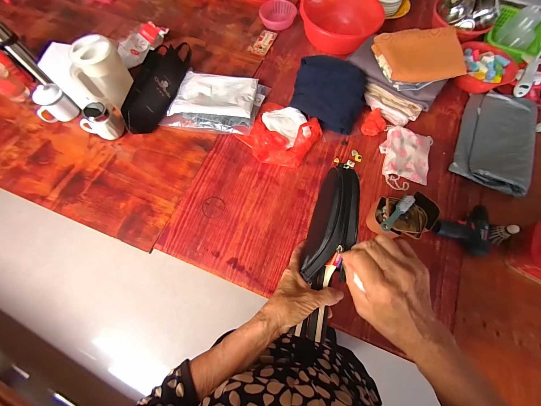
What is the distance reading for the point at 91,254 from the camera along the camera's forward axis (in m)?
1.285

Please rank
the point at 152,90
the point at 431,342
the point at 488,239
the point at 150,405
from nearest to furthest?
the point at 431,342 → the point at 150,405 → the point at 488,239 → the point at 152,90

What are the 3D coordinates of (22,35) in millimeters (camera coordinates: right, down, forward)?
(-1125, -758, 1070)

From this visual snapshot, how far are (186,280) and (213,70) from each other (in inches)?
39.29

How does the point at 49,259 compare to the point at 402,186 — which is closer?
the point at 402,186

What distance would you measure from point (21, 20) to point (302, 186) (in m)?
1.607

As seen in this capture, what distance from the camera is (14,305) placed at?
1.270m

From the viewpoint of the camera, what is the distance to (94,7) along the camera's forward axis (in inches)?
46.26

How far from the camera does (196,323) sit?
1141 mm

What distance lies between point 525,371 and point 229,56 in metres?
1.463

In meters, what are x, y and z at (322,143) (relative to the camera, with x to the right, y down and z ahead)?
(0.194, -0.221, 0.878)

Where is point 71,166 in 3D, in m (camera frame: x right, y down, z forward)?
(-0.709, -0.131, 0.840)

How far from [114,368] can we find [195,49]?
151.0 centimetres

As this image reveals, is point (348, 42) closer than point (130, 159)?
No

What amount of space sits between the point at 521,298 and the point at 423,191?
0.403 metres

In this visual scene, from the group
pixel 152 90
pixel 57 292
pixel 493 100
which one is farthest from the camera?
pixel 57 292

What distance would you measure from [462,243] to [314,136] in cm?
59.1

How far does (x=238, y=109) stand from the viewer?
838 millimetres

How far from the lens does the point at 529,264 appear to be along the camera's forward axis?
68.4 cm

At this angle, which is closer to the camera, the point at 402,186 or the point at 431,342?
the point at 431,342

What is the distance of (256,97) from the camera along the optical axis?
36.28 inches

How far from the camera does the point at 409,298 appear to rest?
8.73 inches

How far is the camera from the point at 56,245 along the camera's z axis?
1286 mm
